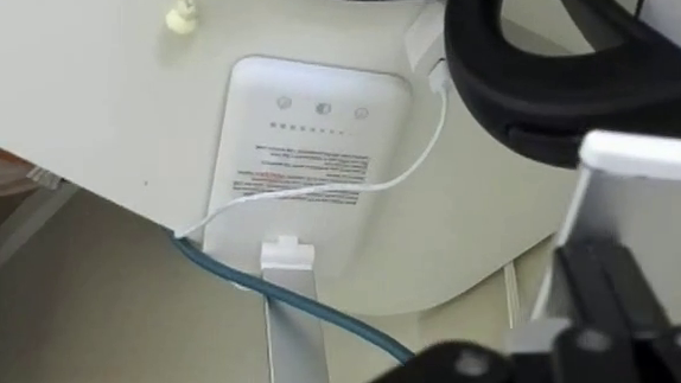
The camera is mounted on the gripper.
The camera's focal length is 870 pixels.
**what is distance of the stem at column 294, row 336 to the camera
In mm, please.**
562

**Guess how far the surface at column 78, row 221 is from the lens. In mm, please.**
1417

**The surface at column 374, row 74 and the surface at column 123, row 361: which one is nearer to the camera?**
surface at column 374, row 74

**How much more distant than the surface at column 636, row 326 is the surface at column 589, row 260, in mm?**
24

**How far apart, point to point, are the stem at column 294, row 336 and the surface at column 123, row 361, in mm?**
603

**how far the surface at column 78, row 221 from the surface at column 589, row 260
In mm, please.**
1341

